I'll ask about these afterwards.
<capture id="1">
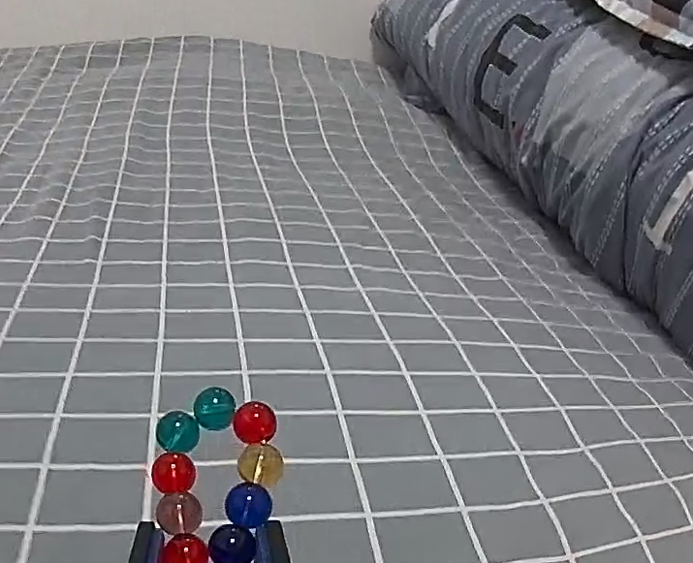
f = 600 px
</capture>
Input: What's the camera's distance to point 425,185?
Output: 709 mm
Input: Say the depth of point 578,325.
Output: 492 mm
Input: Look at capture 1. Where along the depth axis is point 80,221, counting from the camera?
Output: 482 mm
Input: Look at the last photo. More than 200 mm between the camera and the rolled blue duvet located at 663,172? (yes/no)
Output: yes
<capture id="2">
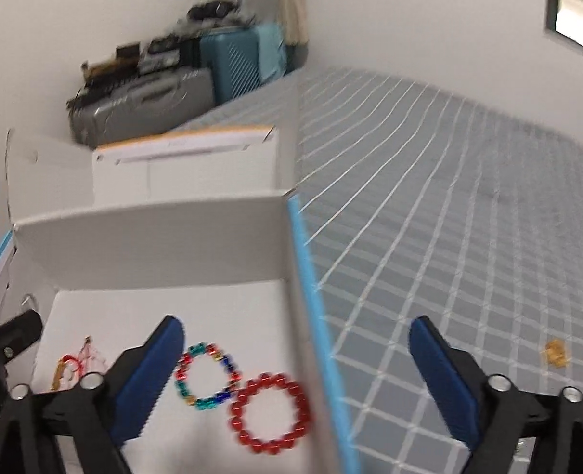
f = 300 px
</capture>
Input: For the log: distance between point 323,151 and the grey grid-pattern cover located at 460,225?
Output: 331 mm
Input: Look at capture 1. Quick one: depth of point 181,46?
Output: 923 mm
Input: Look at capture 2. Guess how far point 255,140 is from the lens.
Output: 474 mm
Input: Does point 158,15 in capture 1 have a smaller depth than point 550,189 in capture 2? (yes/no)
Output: no
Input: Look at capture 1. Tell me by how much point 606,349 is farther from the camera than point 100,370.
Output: 153 mm
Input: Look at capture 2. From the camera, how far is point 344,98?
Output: 882 mm
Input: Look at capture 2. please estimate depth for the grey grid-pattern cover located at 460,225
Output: 443 mm
